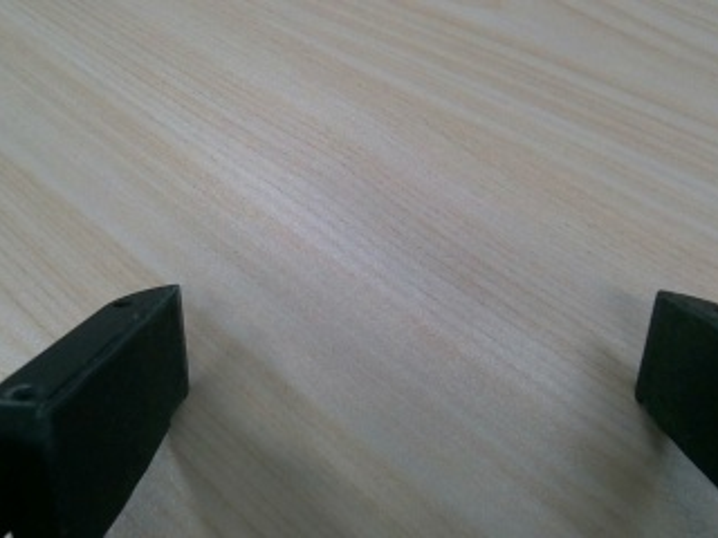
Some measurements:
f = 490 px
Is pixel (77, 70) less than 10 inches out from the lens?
Yes
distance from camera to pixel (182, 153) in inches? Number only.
5.0
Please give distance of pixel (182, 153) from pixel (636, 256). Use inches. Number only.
4.5
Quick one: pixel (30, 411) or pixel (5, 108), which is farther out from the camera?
pixel (5, 108)
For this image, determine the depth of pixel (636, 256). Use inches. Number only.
4.4
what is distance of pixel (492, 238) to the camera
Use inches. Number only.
4.5
